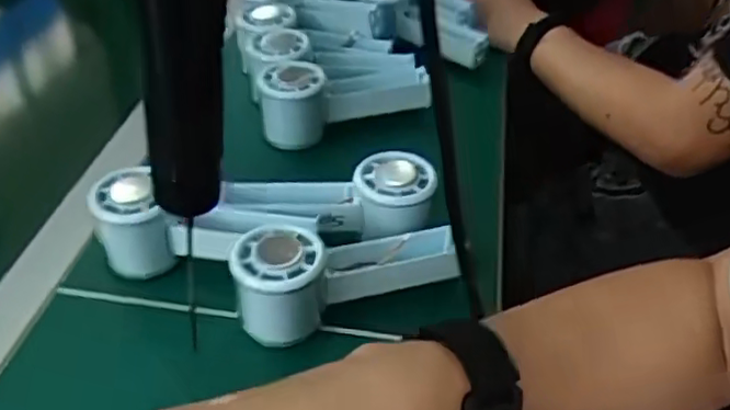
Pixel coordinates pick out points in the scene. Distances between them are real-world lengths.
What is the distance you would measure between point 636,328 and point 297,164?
0.345 m

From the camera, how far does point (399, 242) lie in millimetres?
470

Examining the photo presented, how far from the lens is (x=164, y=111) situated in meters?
0.318

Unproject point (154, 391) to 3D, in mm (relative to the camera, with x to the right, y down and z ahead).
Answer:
(-151, 134, 507)

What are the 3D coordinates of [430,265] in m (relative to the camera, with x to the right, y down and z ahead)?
(0.042, 0.040, 0.461)

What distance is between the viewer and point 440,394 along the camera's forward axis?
0.994 ft

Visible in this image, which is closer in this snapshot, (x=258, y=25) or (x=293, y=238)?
(x=293, y=238)

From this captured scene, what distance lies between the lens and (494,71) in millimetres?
736

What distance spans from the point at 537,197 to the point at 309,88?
329 mm

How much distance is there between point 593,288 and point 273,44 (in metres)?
0.390

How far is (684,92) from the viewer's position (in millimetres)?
543

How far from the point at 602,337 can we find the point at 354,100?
13.32 inches

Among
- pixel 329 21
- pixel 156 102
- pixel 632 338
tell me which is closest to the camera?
pixel 156 102

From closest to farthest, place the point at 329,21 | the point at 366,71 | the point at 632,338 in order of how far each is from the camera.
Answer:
the point at 632,338, the point at 366,71, the point at 329,21

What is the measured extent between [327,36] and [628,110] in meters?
0.287

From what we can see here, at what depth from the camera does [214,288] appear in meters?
0.479

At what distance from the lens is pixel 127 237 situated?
47.0 cm

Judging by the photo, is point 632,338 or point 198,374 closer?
point 632,338

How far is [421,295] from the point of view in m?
0.472

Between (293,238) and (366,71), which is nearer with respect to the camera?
(293,238)

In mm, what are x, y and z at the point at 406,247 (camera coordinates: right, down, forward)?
(27, 28, 466)

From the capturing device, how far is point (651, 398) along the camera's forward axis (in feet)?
1.220
